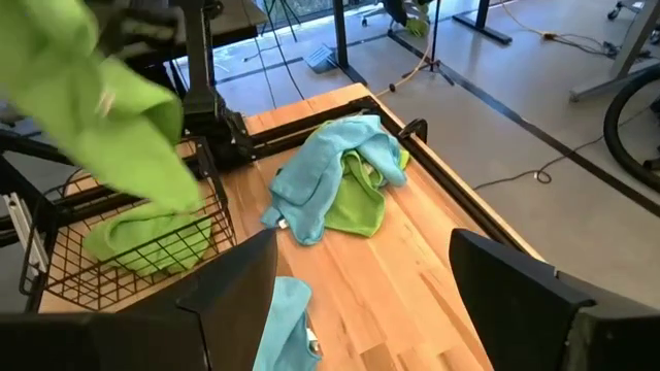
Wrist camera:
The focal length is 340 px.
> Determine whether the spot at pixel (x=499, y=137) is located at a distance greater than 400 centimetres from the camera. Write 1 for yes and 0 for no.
0
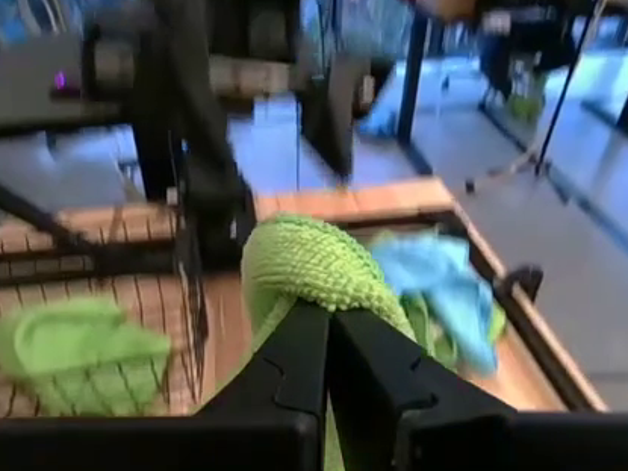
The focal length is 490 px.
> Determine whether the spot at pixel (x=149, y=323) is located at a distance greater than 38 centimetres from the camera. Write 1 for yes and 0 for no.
1
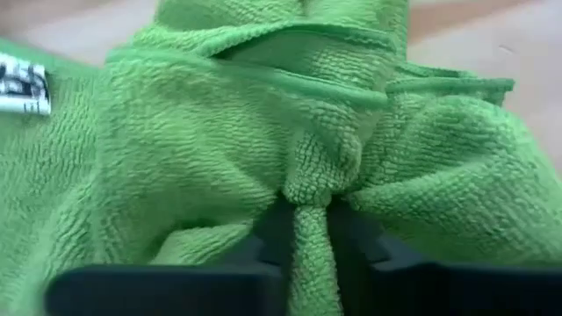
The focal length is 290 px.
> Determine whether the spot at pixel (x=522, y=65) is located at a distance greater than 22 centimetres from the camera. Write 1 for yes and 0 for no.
0
